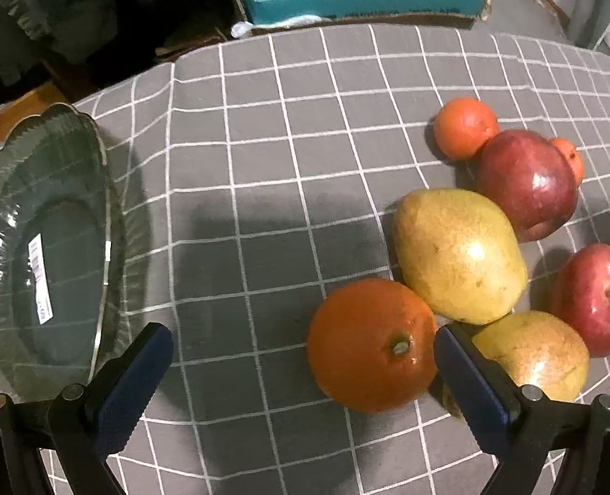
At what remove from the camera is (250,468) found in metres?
0.133

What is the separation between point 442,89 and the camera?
0.211 meters

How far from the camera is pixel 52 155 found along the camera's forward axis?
17.6cm

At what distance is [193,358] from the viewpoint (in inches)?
5.88

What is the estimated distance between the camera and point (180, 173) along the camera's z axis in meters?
0.178

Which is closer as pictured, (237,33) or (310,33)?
(310,33)

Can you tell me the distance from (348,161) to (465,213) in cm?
8.9

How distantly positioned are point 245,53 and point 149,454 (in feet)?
0.944

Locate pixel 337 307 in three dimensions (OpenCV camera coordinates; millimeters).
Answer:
(13, 25, 130)

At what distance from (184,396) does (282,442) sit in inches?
2.22

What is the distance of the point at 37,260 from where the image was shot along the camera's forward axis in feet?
0.622

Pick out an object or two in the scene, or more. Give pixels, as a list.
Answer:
- green glass bowl [32,247]

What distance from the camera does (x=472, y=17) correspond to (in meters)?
0.325

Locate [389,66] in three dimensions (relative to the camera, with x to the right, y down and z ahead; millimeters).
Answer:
(67, -141, 211)

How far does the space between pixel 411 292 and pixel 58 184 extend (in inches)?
10.11

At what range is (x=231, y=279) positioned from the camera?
16.5 cm

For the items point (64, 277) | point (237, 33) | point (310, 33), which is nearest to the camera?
point (64, 277)

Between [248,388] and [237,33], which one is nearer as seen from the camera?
[248,388]
